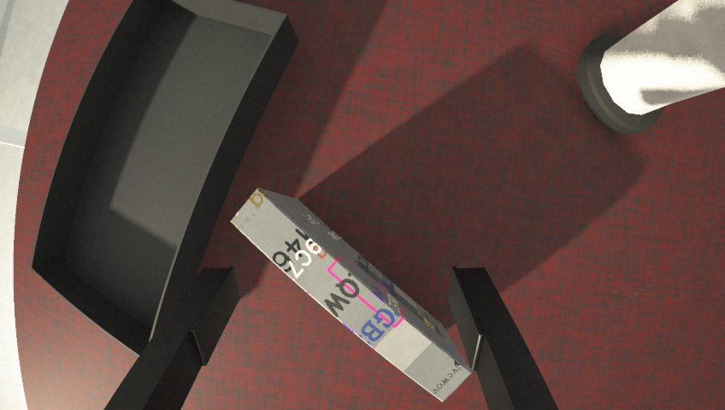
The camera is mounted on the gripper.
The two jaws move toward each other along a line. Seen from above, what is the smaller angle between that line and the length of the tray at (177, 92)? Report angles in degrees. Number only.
66
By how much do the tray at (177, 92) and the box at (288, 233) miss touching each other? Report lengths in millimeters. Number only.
46
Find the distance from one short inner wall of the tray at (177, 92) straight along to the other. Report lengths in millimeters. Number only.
264
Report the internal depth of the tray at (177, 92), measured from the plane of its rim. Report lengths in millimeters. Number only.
42
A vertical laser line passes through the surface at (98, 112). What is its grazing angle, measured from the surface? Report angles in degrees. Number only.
0
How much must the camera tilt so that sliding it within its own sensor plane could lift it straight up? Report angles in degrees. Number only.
87
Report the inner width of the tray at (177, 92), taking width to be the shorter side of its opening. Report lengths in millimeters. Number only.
144
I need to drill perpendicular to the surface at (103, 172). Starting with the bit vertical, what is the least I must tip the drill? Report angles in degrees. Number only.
0
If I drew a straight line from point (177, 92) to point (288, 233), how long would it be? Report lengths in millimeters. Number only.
189
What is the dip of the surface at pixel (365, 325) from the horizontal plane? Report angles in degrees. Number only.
0
